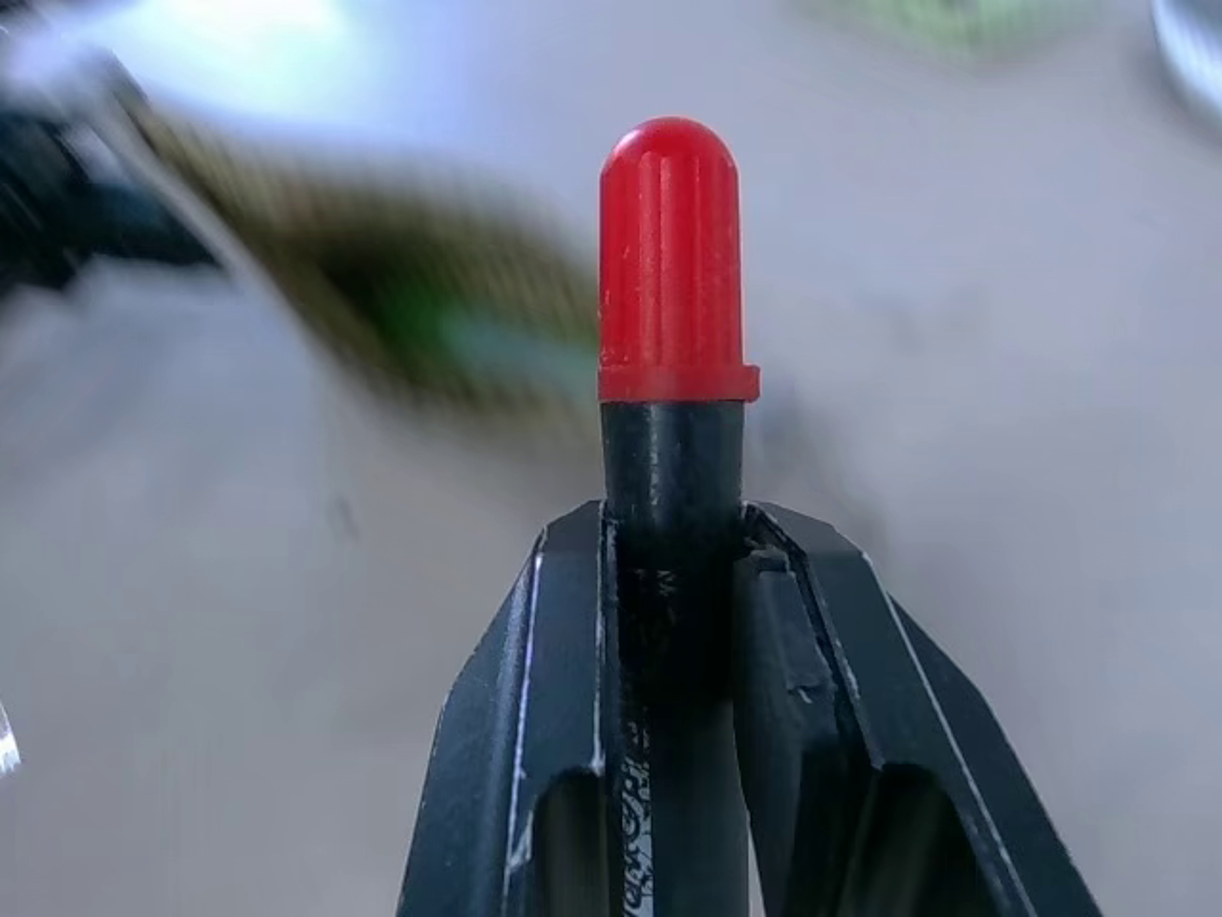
Could you tell me the width of the red cap? I need it in cm.
Answer:
1.7 cm.
